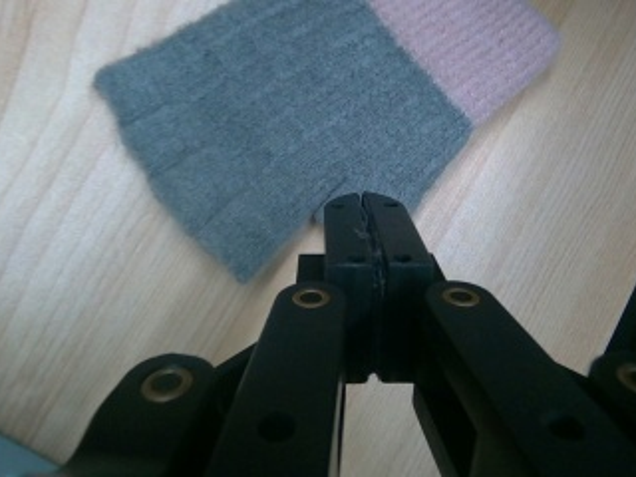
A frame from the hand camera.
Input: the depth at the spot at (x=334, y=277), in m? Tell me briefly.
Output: Looking through the camera, the spot at (x=334, y=277) is about 0.085 m away.
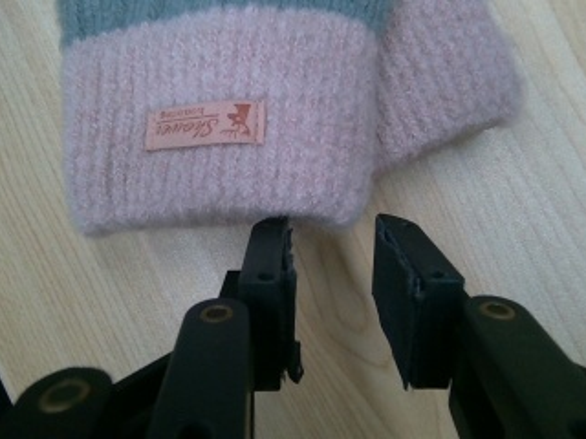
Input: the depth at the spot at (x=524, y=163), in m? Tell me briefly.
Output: Looking through the camera, the spot at (x=524, y=163) is about 0.120 m away.
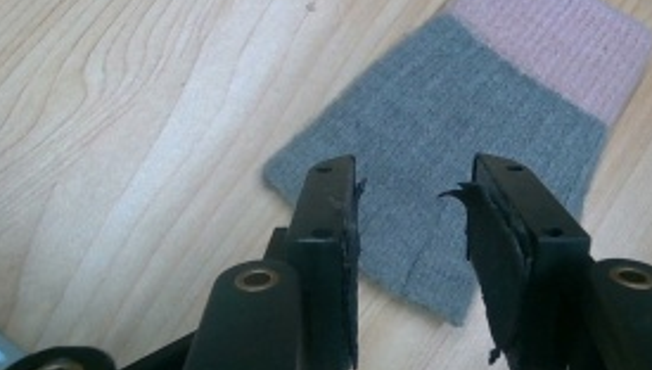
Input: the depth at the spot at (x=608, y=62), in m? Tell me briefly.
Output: Looking through the camera, the spot at (x=608, y=62) is about 0.221 m away.
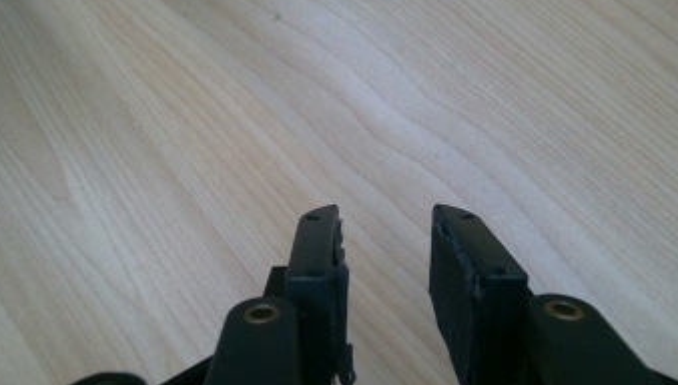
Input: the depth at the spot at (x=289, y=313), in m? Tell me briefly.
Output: Looking through the camera, the spot at (x=289, y=313) is about 0.070 m away.
